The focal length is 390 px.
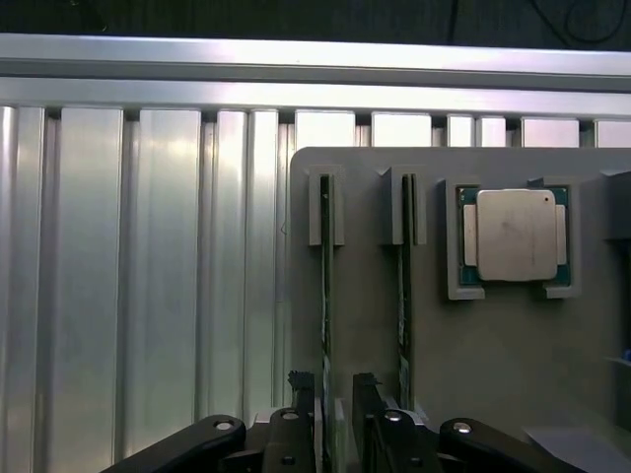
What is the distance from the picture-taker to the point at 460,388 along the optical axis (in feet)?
0.625

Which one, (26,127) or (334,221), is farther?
(26,127)

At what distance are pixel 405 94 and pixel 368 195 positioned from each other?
6.0 centimetres

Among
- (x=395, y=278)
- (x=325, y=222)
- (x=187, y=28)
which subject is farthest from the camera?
(x=187, y=28)

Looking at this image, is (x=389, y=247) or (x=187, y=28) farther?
(x=187, y=28)

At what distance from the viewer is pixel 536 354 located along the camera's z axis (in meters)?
0.192

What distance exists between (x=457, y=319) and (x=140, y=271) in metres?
0.161

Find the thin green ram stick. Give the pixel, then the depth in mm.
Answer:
(326, 295), 180 mm

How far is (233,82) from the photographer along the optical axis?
20.3 cm

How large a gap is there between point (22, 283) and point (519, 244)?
245mm

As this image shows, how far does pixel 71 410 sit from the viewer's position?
0.193 meters

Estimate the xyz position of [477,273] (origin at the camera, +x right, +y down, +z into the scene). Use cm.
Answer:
(7.6, 1.5, 18.0)

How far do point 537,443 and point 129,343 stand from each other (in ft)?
0.675

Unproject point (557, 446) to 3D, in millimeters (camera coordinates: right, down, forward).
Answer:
(113, 96, 178)

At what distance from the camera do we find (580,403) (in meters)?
0.193

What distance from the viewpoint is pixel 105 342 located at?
19.5cm

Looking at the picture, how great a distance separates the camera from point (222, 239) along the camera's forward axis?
7.87 inches

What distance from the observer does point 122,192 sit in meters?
0.199

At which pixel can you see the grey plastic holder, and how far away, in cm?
[513, 345], 19.2 cm
